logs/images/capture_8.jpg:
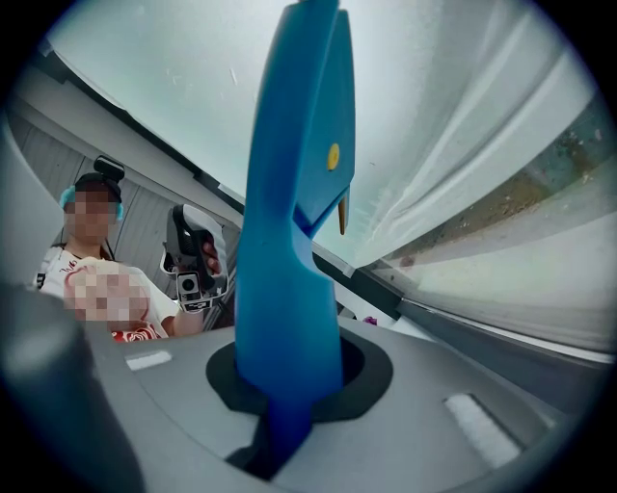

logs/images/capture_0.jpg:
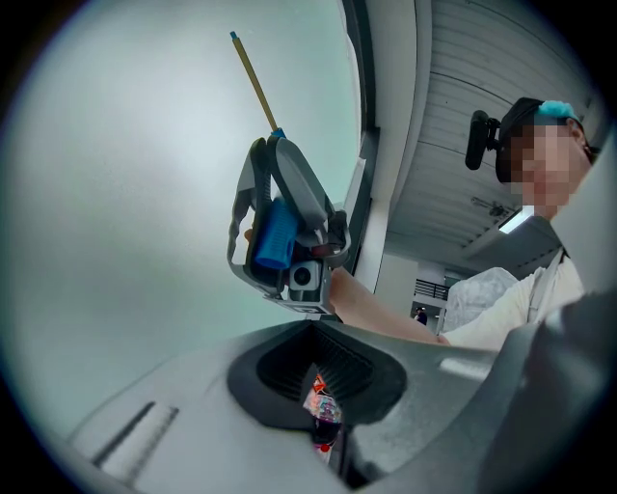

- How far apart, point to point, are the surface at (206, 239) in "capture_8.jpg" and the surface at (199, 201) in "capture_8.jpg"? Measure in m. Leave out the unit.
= 1.888
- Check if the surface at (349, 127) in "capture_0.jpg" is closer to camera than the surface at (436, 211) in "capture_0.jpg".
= Yes
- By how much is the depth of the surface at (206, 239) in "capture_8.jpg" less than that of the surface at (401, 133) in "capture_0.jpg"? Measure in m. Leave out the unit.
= 0.756
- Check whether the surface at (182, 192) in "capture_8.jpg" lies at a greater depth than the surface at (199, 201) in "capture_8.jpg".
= No
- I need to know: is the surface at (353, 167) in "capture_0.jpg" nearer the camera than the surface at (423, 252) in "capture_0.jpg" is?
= Yes
